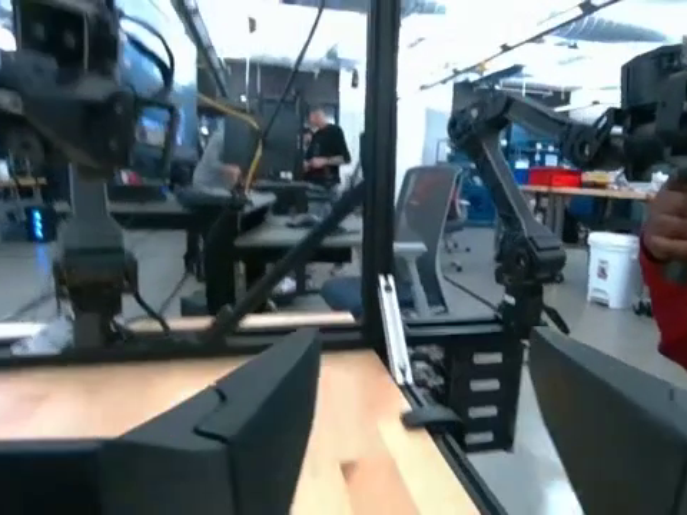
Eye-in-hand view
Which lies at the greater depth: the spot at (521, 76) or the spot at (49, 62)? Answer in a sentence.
The spot at (521, 76) is farther.
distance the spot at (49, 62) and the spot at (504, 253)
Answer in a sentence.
I get 2.0 ft.
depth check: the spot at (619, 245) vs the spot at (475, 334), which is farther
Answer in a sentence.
The spot at (619, 245) is more distant.
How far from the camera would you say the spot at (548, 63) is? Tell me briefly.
Maybe 16.3 ft.
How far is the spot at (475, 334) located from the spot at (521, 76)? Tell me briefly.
Around 17.1 ft, point to point.
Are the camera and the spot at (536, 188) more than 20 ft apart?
No
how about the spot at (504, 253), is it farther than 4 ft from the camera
No
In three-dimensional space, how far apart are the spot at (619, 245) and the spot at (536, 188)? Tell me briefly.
Straight line: 4.4 ft.
